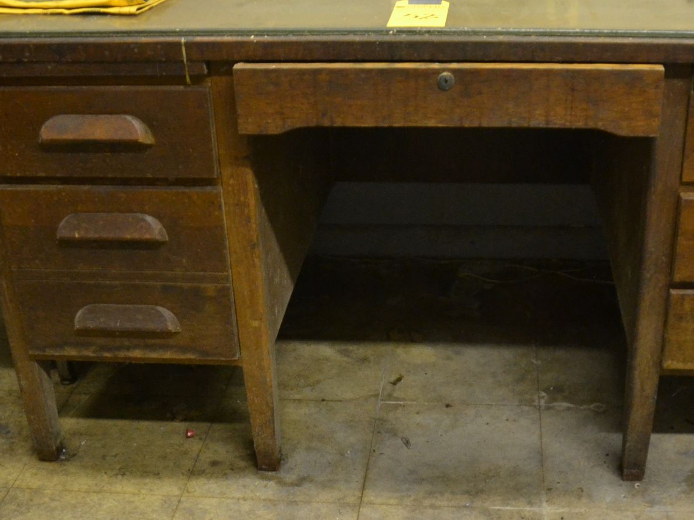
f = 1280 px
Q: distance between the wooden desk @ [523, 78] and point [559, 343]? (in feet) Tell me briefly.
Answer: About 2.8 feet apart.
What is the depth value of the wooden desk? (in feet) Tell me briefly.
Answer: Estimated at 5.8 feet.
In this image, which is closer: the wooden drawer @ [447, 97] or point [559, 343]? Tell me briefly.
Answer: Going with the wooden drawer @ [447, 97].
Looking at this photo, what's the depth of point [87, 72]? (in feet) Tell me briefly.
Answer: About 5.9 feet from the camera.
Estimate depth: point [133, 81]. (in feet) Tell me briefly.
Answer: 6.0 feet, roughly.
